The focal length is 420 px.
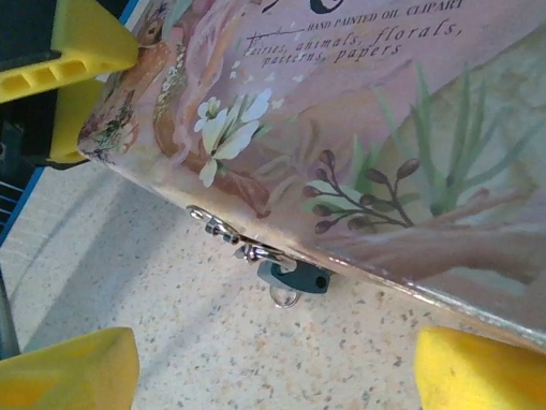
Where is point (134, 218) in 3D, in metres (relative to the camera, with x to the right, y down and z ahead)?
(-0.107, 0.010, 0.323)

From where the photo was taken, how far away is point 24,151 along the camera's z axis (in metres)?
0.226

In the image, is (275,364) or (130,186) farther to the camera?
(130,186)

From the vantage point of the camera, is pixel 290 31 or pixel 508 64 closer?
pixel 508 64

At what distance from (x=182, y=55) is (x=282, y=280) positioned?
97 millimetres

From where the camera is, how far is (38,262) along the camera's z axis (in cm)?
42.8

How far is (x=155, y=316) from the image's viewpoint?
10.24 inches

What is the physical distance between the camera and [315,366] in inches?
6.86

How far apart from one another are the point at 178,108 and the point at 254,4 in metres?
0.045

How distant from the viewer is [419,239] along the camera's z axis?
73mm

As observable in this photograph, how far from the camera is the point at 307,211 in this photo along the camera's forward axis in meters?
0.093

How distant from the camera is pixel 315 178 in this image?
0.094 m

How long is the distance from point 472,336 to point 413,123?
0.044m

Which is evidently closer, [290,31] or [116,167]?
[290,31]

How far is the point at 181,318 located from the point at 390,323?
12.8 centimetres

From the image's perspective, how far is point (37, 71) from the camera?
168 mm

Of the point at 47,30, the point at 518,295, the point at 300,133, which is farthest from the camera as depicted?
the point at 47,30

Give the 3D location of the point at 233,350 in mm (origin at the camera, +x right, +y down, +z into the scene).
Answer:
(-19, 71, 207)

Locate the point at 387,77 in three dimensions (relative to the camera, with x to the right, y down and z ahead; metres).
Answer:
(0.025, -0.028, 0.091)

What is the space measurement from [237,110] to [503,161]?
7.7 centimetres

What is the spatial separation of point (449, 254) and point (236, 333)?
0.521 ft

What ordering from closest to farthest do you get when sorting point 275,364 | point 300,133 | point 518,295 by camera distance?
point 518,295, point 300,133, point 275,364

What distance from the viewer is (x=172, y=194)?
134 mm
